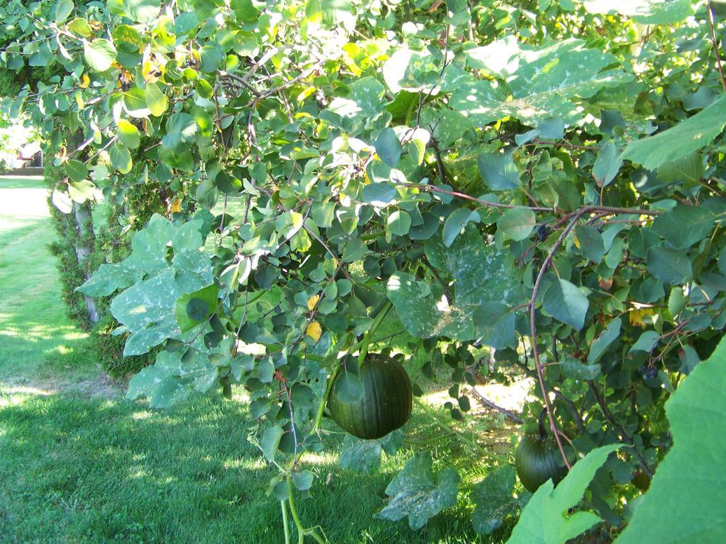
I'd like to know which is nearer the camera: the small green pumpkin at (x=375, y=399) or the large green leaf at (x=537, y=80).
large green leaf

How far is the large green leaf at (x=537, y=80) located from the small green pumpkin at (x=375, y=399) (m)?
0.70

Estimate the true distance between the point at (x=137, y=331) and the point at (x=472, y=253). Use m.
0.52

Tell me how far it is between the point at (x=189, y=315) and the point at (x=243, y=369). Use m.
0.13

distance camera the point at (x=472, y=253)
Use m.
1.43

